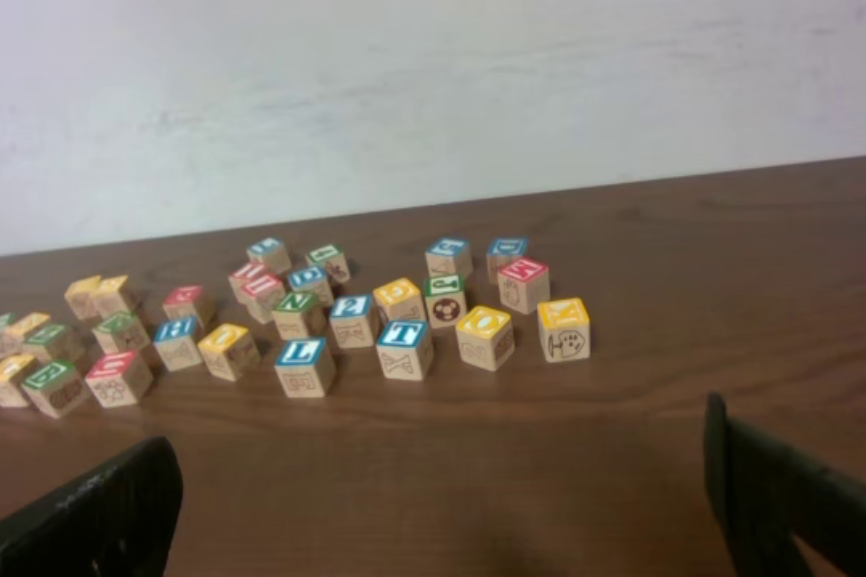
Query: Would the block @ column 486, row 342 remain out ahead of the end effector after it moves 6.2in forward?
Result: Yes.
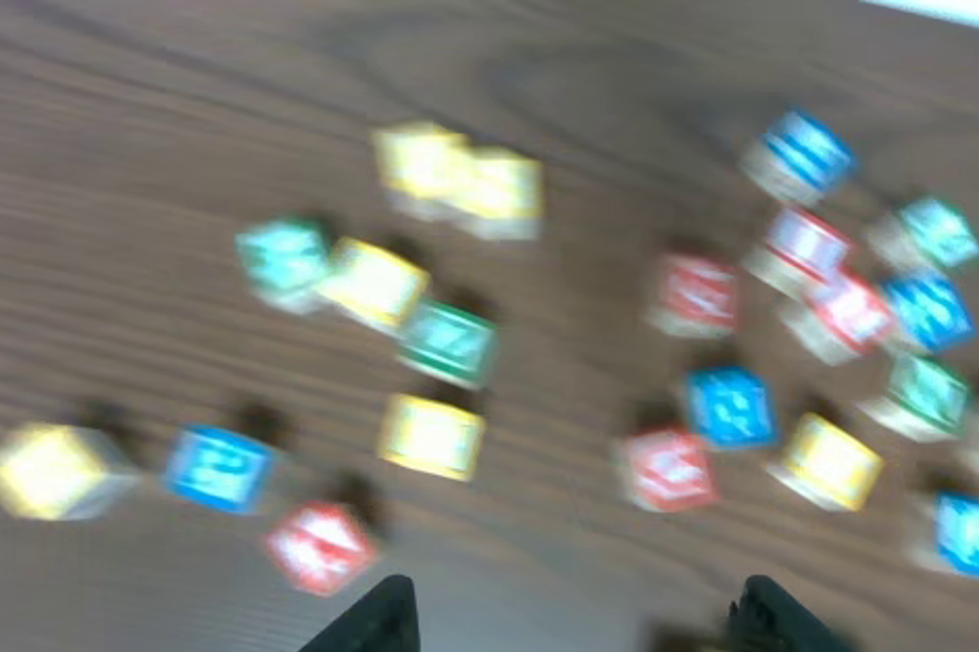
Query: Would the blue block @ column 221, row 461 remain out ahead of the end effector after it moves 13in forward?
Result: No.
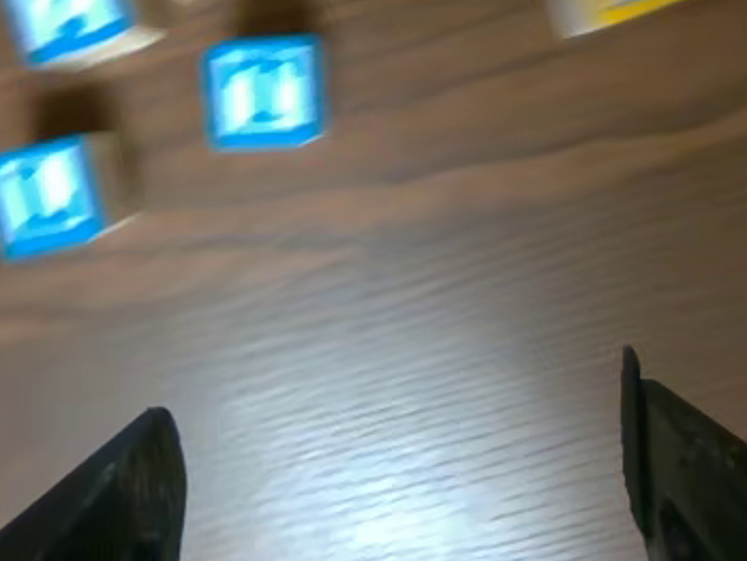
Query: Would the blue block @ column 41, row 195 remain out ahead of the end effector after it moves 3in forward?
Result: Yes.
